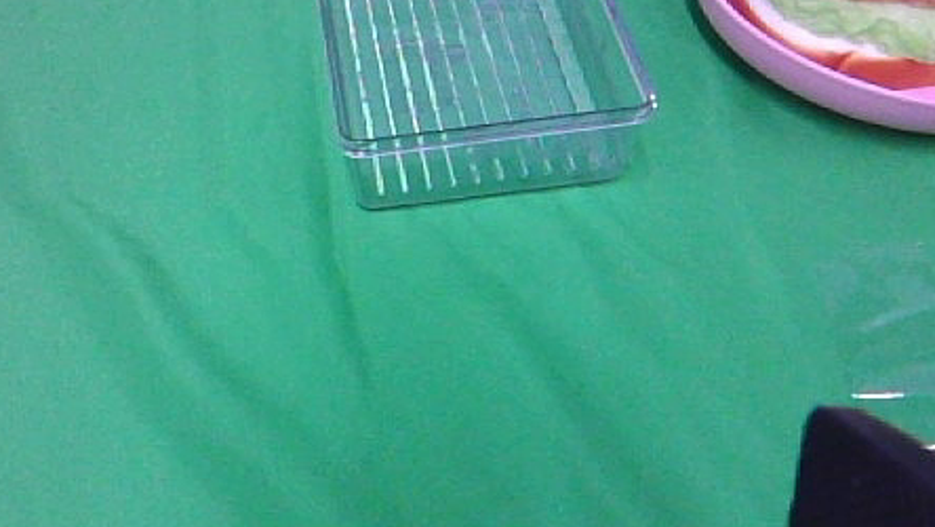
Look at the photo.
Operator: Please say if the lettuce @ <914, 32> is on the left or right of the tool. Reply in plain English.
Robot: From the hand's current position, the lettuce @ <914, 32> is to the right.
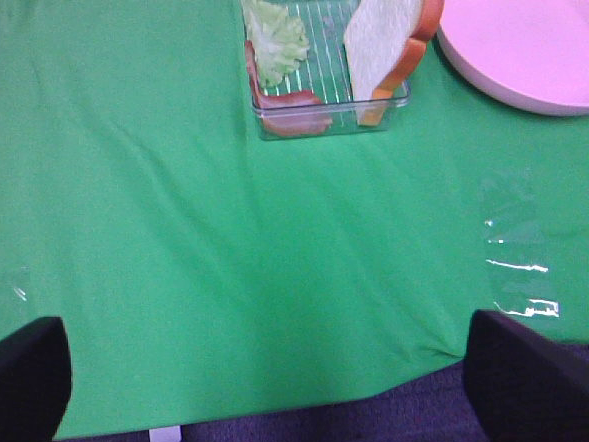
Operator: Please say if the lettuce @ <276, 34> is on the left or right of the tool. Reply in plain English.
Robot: From the hand's current position, the lettuce @ <276, 34> is to the right.
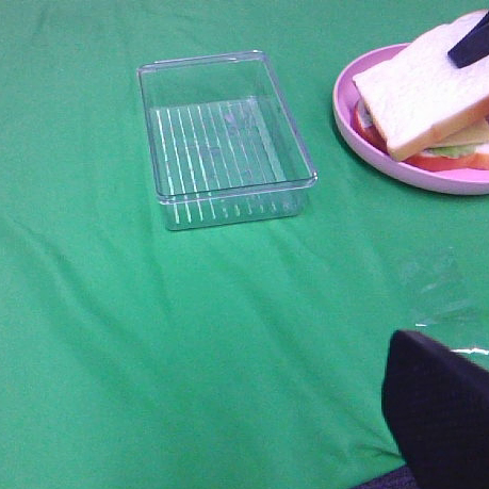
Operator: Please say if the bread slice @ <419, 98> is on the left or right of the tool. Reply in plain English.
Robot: From the hand's current position, the bread slice @ <419, 98> is to the right.
